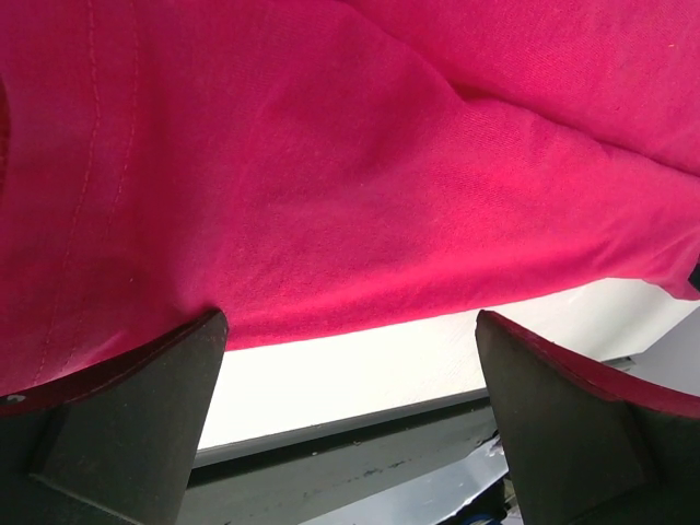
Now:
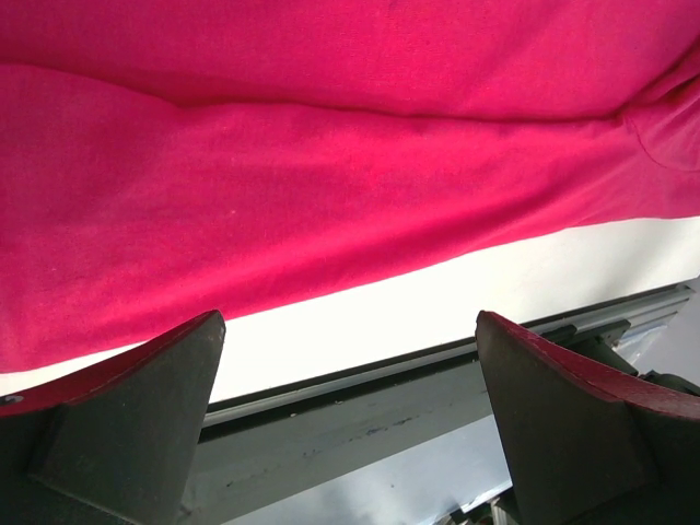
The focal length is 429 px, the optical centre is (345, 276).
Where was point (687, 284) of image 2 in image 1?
[631, 357]
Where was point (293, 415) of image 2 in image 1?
[314, 453]
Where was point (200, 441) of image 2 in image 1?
[223, 476]
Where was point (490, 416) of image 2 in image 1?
[458, 461]
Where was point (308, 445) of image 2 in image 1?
[313, 484]
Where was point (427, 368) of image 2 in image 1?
[436, 414]
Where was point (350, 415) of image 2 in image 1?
[359, 455]
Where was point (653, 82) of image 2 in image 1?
out of view
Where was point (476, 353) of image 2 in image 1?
[476, 403]
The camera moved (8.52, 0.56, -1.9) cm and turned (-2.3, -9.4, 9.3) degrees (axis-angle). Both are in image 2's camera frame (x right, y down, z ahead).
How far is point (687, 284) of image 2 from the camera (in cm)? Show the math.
Match in image 1: (631, 357)
Lens distortion: too large to triangulate
Depth by eye ≈ 65.8 cm
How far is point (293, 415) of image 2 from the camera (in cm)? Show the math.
Match in image 1: (314, 453)
Lens distortion: small
Corrected for the turn = (314, 453) rotated by (2.3, 9.4, -9.3) degrees = (412, 431)
Disparity in x = 412 − 293 = 119 px
Pixels from centre = 412 − 345 = 67 px
Depth = (focal length × move right − pixels from centre × move ahead) ÷ disparity = (429 × 8.52 − 67 × (-1.9)) ÷ 119 = (3655.08 − (-127.3)) ÷ 119 = 3782.38 ÷ 119 = 31.8 cm
